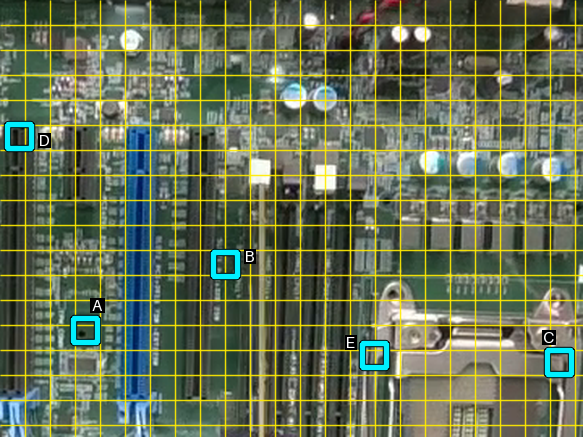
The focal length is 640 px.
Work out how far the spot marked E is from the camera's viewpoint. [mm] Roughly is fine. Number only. 222
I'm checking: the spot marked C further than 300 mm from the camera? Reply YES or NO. NO
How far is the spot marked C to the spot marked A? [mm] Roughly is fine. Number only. 163
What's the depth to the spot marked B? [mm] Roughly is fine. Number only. 218
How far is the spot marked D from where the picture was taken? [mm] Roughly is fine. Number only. 203
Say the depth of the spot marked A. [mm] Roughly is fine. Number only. 213
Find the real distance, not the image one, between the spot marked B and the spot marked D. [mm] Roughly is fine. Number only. 81
